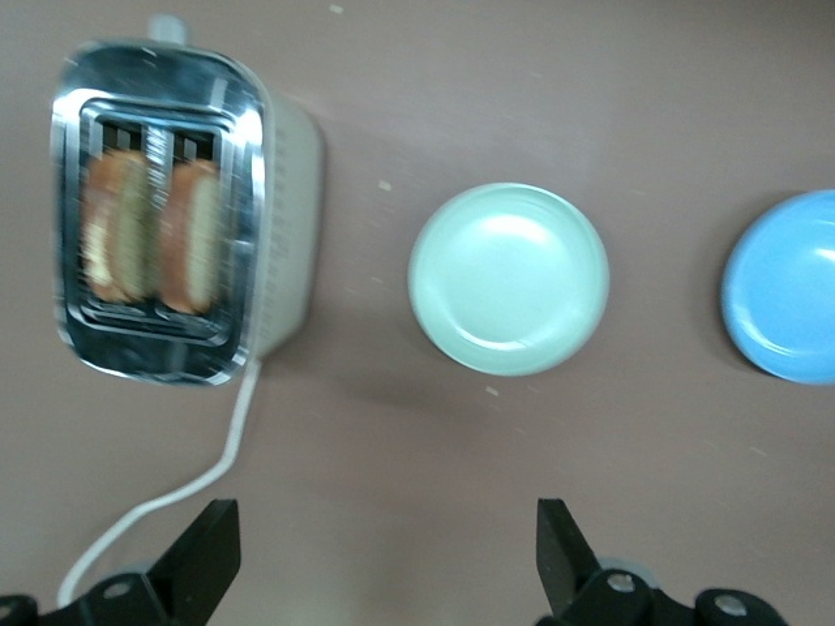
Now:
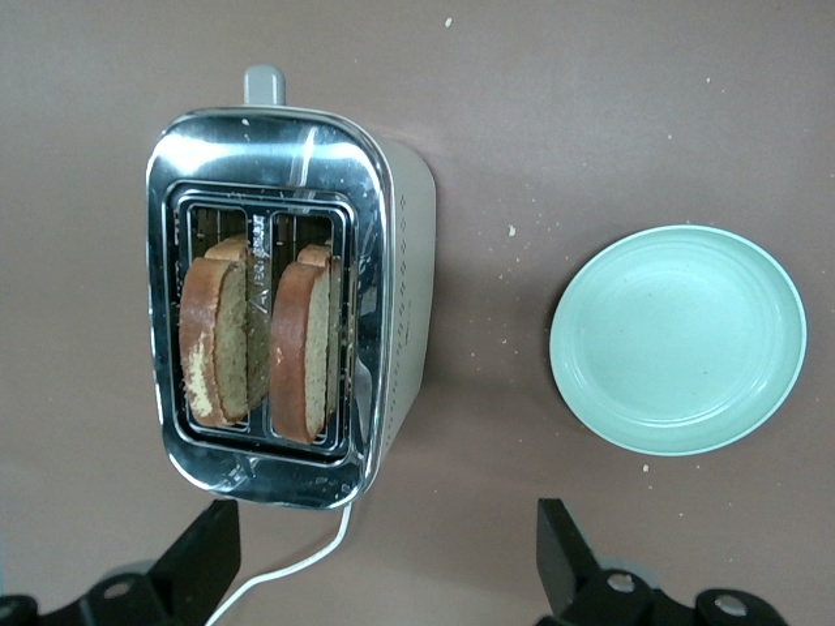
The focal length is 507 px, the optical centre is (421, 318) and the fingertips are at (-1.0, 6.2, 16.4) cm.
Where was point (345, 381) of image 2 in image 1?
[226, 272]
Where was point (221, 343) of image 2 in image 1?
[119, 224]
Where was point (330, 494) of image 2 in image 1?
[211, 370]
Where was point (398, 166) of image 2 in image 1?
[284, 111]
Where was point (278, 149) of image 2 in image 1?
[177, 75]
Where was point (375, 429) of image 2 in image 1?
[250, 314]
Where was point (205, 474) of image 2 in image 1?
[101, 354]
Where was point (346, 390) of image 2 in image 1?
[226, 280]
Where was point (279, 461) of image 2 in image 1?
[167, 340]
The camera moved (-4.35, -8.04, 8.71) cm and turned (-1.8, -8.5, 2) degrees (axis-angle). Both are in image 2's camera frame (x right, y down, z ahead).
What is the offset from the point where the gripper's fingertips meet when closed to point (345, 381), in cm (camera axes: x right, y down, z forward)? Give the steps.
Match in image 1: (226, 272)
Lens distortion: small
Without the rotation = (226, 272) rotated by (1.8, 8.5, -2) degrees = (306, 264)
Shift in y = 264 - 381 = -117 px
Pixels from centre = 264 - 318 = -54 px
Depth = (focal length * move down - pixels from centre * move ahead) / shift = (507 * (-8.04) - (-54) * 8.71) / (-117) = (-4076.28 - (-470.34)) / (-117) = -3605.94 / (-117) = 30.8 cm
Right of the camera = (x - centre x) * depth / focal length = (345 - 421) * 30.8 / 507 = -4.6 cm
Down from the camera = (y - centre y) * depth / focal length = (381 - 318) * 30.8 / 507 = 3.8 cm
From the fingertips = (right, down, depth) - fingertips = (-4.6, 3.8, 30.8) - (-1.0, 6.2, 16.4) = (-3.6, -2.4, 14.4) cm
If I closed now, would that point be between the fingertips? no
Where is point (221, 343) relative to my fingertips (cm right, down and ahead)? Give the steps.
Match in image 1: (119, 224)
Lens distortion: small
Without the rotation = (119, 224) rotated by (1.8, 8.5, -2) degrees = (209, 223)
Shift in y = 223 - 343 = -120 px
Pixels from centre = 223 - 318 = -95 px
Depth = (focal length * move down - pixels from centre * move ahead) / shift = (507 * (-8.04) - (-95) * 8.71) / (-120) = (-4076.28 - (-827.45)) / (-120) = -3248.83 / (-120) = 27.1 cm
Right of the camera = (x - centre x) * depth / focal length = (221 - 421) * 27.1 / 507 = -10.7 cm
Down from the camera = (y - centre y) * depth / focal length = (343 - 318) * 27.1 / 507 = 1.3 cm
From the fingertips = (right, down, depth) - fingertips = (-10.7, 1.3, 27.1) - (-1.0, 6.2, 16.4) = (-9.7, -4.9, 10.7) cm
If I closed now, would that point be between the fingertips? no
